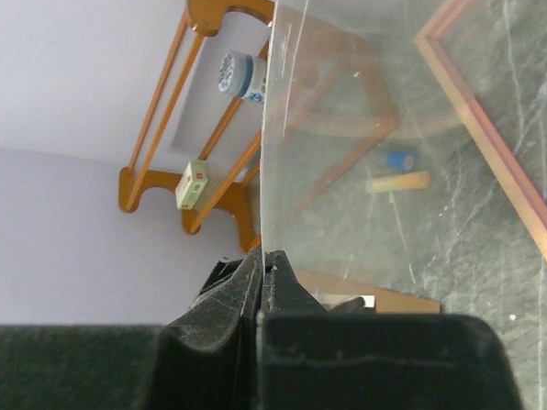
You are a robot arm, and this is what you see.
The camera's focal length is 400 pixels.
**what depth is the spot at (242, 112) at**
In camera coordinates, the spot at (242, 112) has a depth of 74.5 cm.

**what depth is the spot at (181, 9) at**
In camera coordinates, the spot at (181, 9) has a depth of 60.5 cm.

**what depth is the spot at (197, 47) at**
In camera coordinates, the spot at (197, 47) has a depth of 50.2 cm.

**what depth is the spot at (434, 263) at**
In camera coordinates, the spot at (434, 263) has a depth of 49.9 cm.

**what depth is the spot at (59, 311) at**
In camera coordinates, the spot at (59, 311) has a depth of 78.0 cm.

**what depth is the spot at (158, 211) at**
In camera coordinates, the spot at (158, 211) has a depth of 96.3 cm.

